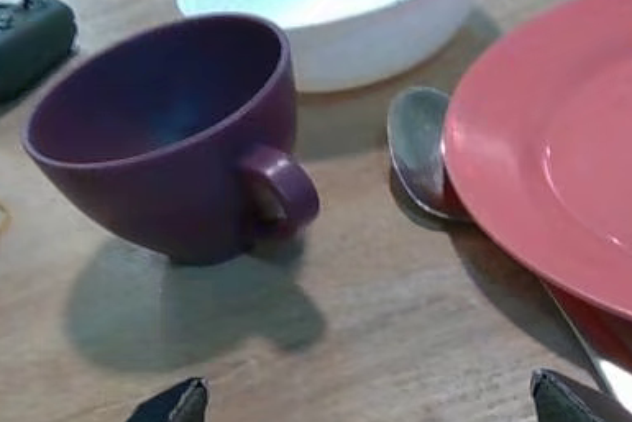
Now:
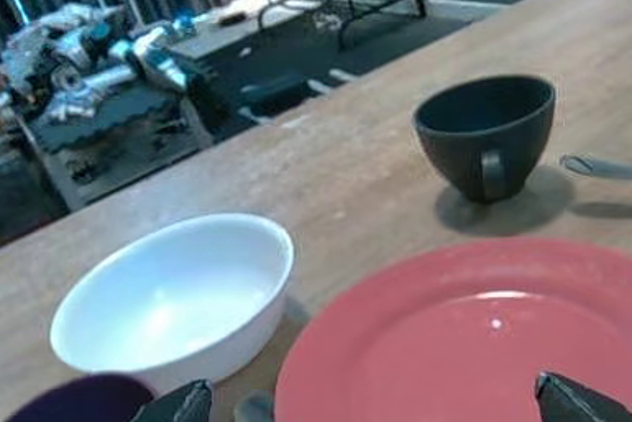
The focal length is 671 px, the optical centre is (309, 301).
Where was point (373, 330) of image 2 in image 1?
[590, 49]
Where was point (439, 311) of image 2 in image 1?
out of view
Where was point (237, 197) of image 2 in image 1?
out of view
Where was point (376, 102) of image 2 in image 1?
out of view
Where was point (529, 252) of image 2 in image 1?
out of view
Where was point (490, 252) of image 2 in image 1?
out of view
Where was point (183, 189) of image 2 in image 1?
out of view
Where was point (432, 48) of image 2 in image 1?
out of view
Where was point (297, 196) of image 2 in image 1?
out of view
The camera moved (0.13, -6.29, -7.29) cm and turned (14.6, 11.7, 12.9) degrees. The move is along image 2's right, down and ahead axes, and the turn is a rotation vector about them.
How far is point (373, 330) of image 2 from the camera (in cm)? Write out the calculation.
In image 1: (590, 49)
Lens distortion: small
With the camera's turn undone = (590, 49) rotated by (-14.6, -11.7, -12.9) degrees = (391, 203)
Parallax in y = 203 - 330 = -127 px
Pixels from centre = 203 - 301 = -98 px
Depth = (focal length * move down - pixels from centre * move ahead) / parallax = (671 * (-6.29) - (-98) * (-7.29)) / (-127) = (-4220.59 - 714.42) / (-127) = -4935.01 / (-127) = 38.9 cm
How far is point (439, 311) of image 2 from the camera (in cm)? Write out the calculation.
In image 1: out of view, so can't triangulate
Depth: about 39.2 cm
